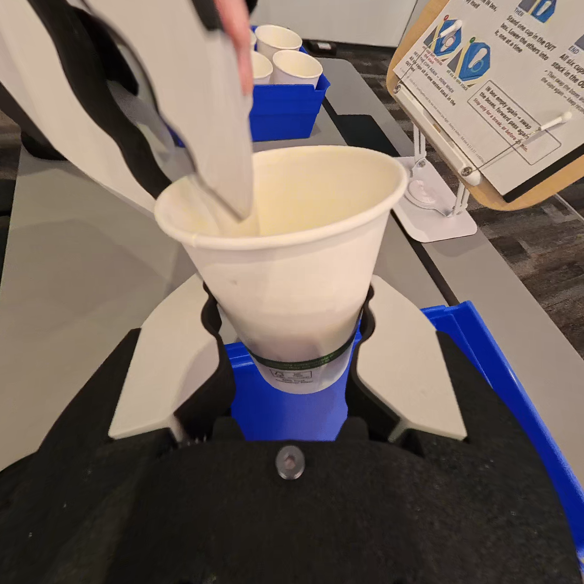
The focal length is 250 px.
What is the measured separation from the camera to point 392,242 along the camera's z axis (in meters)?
0.433

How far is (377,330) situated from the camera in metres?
0.087

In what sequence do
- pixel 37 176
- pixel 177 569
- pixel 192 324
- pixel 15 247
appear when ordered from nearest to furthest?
pixel 177 569
pixel 192 324
pixel 15 247
pixel 37 176

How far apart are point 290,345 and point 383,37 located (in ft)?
12.804

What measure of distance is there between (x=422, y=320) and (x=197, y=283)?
0.308 ft

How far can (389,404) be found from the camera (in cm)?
6.4

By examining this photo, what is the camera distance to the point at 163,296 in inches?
12.54

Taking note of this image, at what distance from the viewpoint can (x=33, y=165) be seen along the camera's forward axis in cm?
37.5

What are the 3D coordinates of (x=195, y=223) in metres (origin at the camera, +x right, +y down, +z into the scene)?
(-0.040, -0.028, 0.100)

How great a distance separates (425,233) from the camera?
17.83 inches

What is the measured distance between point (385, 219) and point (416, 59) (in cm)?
47.4

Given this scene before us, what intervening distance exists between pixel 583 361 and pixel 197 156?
0.601 metres

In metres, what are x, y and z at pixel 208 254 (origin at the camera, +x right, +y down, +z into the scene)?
(-0.023, -0.010, 0.068)

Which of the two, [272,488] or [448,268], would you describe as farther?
[448,268]

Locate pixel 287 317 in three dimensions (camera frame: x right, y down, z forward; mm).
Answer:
(-2, 9, 86)

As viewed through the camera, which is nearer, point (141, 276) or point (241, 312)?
point (241, 312)

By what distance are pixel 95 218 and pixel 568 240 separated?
2662mm

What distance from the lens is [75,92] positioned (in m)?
0.077

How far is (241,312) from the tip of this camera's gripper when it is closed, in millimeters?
59

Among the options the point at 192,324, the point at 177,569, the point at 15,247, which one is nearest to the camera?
the point at 177,569

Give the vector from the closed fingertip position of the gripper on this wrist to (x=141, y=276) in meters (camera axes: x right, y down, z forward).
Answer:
(-0.199, -0.010, 0.183)

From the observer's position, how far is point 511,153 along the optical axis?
0.293 m

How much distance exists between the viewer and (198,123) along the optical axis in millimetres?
78

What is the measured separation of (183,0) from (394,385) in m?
0.115

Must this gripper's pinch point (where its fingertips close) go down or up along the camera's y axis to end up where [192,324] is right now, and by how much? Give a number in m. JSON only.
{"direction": "down", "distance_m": 0.022}

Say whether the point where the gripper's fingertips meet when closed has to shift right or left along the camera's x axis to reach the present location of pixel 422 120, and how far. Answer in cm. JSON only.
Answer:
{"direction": "right", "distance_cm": 19.1}

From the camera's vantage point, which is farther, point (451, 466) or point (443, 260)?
point (443, 260)
